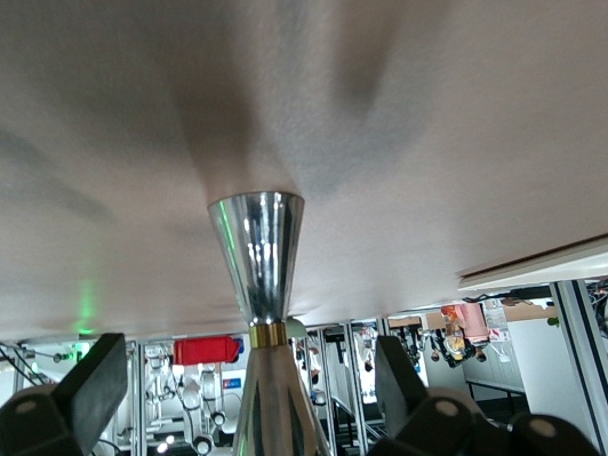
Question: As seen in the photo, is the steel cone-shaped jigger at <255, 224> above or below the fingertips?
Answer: Above.

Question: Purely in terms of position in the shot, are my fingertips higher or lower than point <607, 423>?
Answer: Higher.

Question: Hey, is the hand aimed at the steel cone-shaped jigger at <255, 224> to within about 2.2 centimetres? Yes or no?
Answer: No.

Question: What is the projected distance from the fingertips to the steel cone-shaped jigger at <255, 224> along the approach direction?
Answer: ~13 millimetres.

